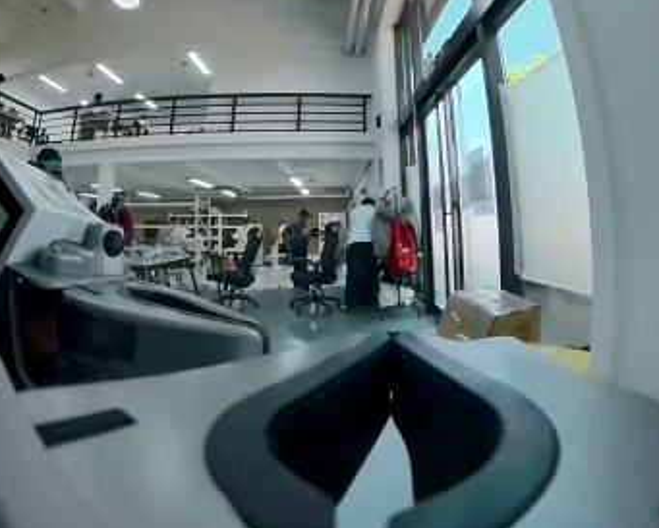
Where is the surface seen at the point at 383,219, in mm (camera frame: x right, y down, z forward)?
(633, -519, 3406)

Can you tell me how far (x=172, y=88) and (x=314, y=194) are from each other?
358.0 centimetres

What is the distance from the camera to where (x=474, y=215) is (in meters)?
2.121

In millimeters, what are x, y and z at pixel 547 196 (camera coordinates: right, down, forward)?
(1195, -327, 1289)

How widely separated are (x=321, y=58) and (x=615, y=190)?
565.4 centimetres

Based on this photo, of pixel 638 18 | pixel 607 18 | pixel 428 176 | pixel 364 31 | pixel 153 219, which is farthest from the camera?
pixel 153 219

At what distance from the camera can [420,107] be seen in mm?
3081

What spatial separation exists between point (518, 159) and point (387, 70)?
11.721 feet

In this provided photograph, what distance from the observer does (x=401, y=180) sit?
13.826 feet

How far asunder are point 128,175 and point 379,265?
5.465 metres

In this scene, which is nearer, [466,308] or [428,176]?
[466,308]

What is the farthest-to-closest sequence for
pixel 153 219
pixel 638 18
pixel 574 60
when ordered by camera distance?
1. pixel 153 219
2. pixel 574 60
3. pixel 638 18

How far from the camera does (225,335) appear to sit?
0.484 feet

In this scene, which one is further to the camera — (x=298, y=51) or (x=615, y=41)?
(x=298, y=51)

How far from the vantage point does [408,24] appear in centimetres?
339.4

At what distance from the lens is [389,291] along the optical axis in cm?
353.1

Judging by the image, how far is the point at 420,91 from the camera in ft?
9.328

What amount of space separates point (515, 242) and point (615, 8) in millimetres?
1460

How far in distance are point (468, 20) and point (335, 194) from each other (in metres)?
4.493

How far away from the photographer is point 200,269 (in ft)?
16.896

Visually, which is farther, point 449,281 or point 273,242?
point 273,242

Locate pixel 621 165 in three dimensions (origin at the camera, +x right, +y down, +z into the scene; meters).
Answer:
(0.824, -0.239, 0.538)

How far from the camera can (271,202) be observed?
595.8 cm
